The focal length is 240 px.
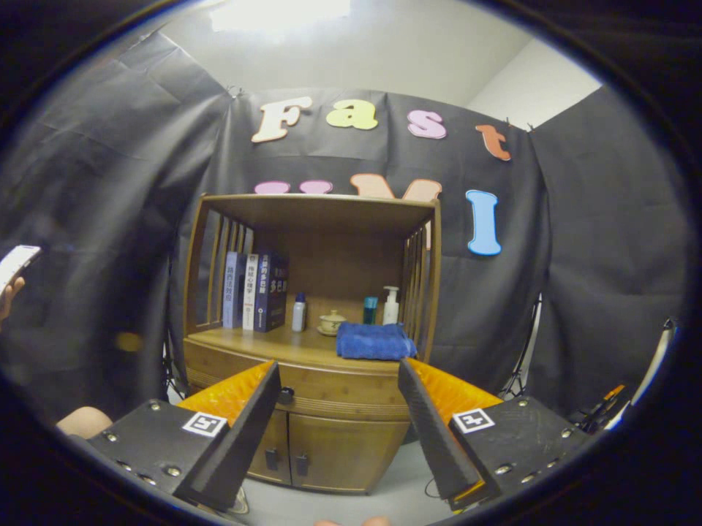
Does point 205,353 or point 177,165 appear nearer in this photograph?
point 205,353

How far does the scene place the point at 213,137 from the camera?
87.0cm

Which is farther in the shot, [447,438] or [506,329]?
[506,329]

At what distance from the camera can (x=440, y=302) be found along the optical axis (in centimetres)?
82.7

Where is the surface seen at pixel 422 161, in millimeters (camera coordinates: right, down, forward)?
(306, -498, 907)

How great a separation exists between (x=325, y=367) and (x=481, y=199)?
37.33 inches

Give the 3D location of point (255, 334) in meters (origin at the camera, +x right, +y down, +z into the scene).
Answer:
(-0.257, 0.221, 0.582)

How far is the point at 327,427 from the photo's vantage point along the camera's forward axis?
398 mm

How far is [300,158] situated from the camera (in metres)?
0.902

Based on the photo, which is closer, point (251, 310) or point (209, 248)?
point (251, 310)

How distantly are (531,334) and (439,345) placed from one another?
52.6 centimetres

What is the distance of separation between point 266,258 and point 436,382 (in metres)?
0.625

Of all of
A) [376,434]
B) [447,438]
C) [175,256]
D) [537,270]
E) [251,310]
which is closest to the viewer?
[447,438]

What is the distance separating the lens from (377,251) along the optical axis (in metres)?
0.812

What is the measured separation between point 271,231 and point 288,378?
58.3 cm

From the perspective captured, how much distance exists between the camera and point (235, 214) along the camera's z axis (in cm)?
61.0

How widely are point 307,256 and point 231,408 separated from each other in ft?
2.471

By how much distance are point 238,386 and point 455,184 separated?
3.432 feet

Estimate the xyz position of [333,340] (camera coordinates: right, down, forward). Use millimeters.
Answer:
(-48, 244, 622)

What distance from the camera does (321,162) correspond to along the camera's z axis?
2.947 feet

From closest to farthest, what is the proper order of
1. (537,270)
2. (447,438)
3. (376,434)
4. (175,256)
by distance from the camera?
(447,438)
(376,434)
(175,256)
(537,270)

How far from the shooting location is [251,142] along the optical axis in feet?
2.996

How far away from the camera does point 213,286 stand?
1.870 feet
